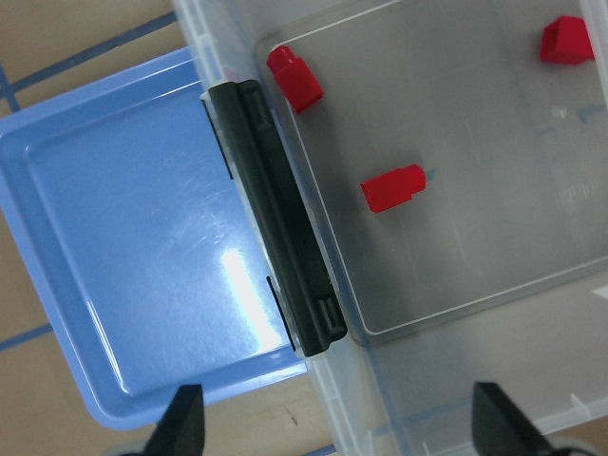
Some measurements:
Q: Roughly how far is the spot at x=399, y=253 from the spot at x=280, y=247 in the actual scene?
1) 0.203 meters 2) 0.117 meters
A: 1)
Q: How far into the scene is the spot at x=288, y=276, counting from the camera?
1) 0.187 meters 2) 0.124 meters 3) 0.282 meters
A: 3)
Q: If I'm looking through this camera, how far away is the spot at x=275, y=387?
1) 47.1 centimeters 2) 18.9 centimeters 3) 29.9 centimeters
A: 1)
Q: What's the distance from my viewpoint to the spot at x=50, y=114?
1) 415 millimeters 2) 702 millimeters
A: 1)
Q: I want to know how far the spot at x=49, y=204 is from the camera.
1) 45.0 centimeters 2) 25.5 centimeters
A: 1)
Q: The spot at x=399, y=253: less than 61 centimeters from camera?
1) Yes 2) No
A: 1)
